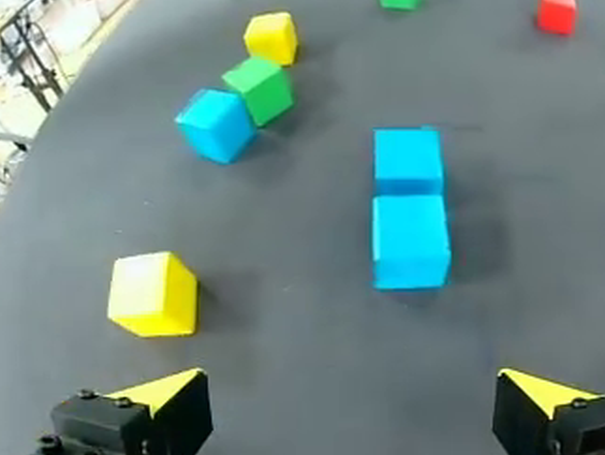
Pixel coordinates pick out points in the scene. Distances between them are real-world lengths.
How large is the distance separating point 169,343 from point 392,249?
4.56 inches

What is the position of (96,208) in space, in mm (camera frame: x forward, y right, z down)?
(244, -141, -13)

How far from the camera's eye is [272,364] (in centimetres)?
16.5

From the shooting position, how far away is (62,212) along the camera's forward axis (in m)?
0.252

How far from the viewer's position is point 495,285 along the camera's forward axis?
16.1cm

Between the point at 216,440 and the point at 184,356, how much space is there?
4.3 cm

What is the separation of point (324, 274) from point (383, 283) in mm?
29

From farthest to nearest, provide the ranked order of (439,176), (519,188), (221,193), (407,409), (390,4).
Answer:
(390,4) > (221,193) > (519,188) > (439,176) > (407,409)

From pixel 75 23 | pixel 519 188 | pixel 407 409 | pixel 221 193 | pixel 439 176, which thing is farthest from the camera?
pixel 75 23

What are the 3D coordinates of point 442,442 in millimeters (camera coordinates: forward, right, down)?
(132, 53, 85)

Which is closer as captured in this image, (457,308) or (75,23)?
(457,308)

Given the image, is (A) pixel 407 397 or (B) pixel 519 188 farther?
(B) pixel 519 188

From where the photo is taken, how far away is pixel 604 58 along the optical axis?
22.8 centimetres

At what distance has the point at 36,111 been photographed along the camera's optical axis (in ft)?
6.346

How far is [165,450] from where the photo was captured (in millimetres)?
79

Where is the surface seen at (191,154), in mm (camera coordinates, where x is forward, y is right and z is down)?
(248, -72, -47)

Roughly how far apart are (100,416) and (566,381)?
16.7cm

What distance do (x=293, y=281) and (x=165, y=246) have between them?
0.259 ft

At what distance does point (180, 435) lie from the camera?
0.088 m

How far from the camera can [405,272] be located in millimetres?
158

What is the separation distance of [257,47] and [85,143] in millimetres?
161

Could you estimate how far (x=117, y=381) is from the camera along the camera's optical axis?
176 mm

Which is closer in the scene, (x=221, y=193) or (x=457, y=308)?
(x=457, y=308)
